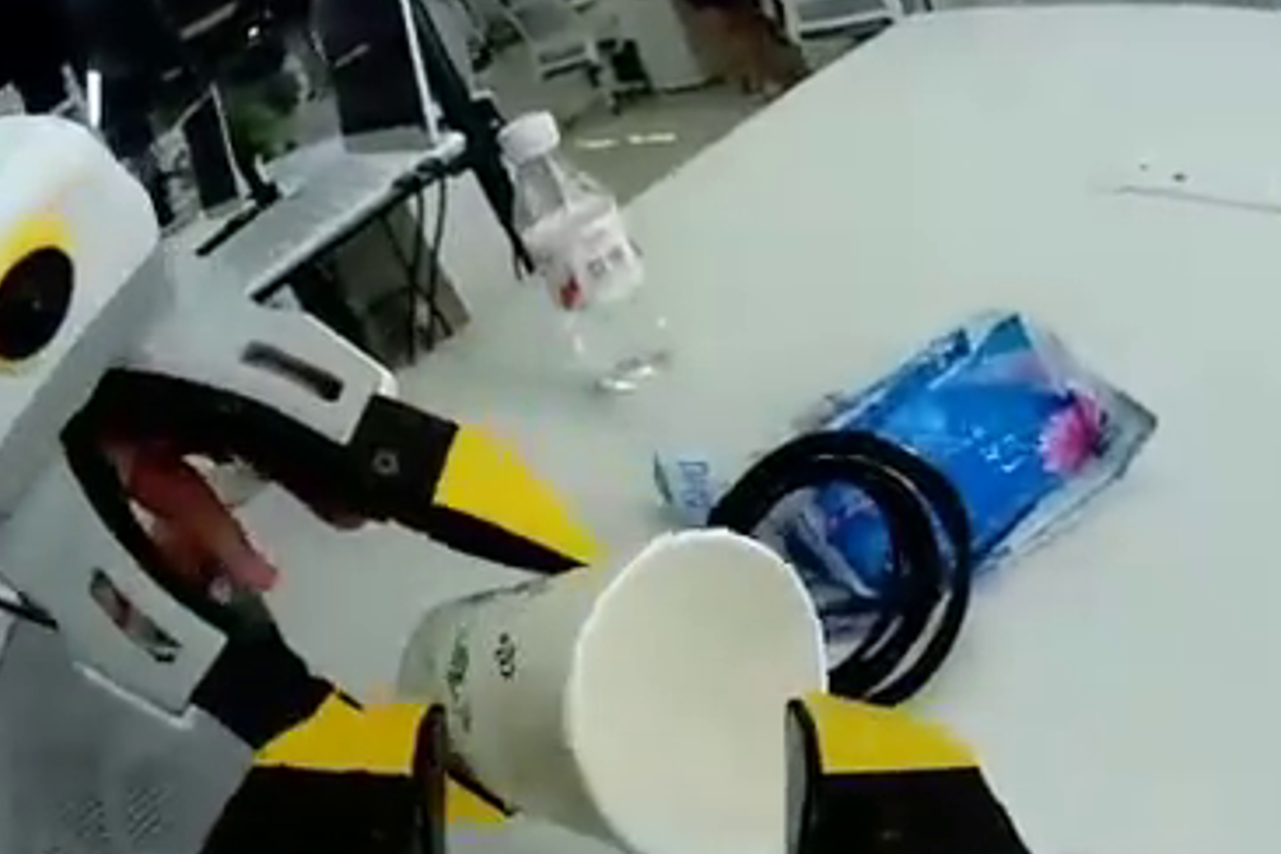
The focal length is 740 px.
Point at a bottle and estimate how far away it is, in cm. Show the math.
Pixel: (572, 229)
Opposite edges: (521, 120), (644, 379)
Size in pixels = √((644 − 521)² + (379 − 120)²) = 287 px
Actual size ≈ 17.4 cm
Depth = focal length × actual size ÷ size in pixels = 740 × 17.4 ÷ 287 = 44.9 cm
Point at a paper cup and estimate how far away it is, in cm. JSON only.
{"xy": [617, 691], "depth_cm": 11.3}
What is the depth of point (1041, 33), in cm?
76.2
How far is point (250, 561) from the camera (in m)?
0.177
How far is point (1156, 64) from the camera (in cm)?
56.8
